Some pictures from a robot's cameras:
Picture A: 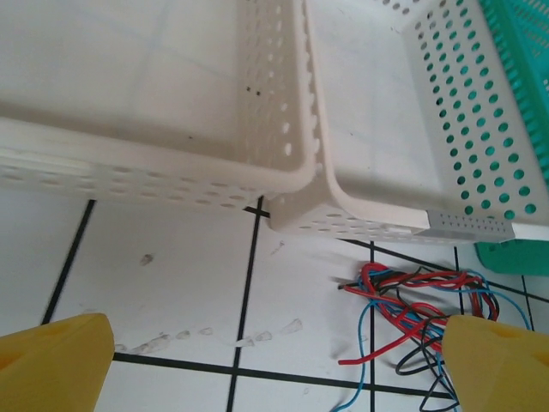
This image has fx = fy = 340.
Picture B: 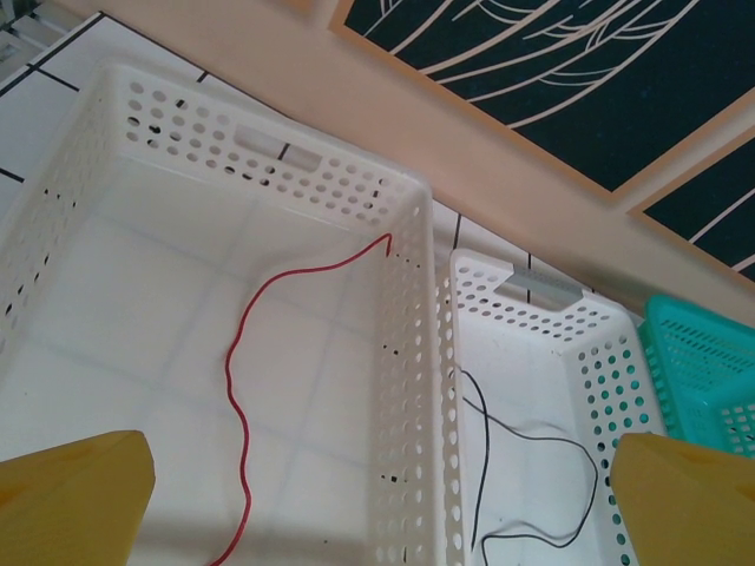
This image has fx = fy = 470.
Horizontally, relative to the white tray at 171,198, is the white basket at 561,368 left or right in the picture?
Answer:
right
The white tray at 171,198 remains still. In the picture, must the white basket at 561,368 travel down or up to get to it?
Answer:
up
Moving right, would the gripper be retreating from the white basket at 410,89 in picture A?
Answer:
no
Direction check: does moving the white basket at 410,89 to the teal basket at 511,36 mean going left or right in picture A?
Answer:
right
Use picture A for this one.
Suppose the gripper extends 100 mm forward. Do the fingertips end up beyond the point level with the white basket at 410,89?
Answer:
no
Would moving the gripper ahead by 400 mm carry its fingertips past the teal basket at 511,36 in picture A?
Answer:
yes
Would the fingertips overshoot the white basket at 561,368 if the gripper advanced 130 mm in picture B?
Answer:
no
